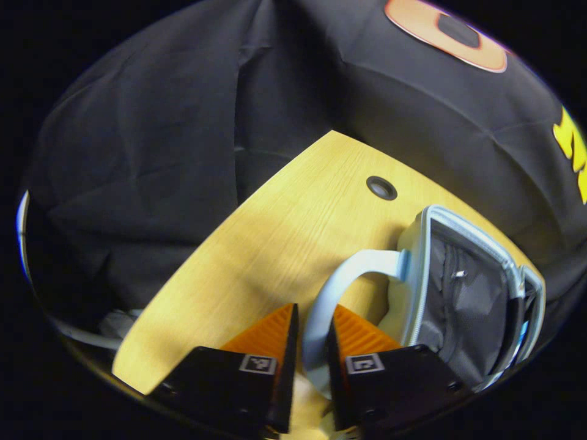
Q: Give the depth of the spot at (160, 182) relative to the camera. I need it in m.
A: 0.408 meters
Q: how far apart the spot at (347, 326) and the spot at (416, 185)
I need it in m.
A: 0.325 meters
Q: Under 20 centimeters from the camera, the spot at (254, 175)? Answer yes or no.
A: No
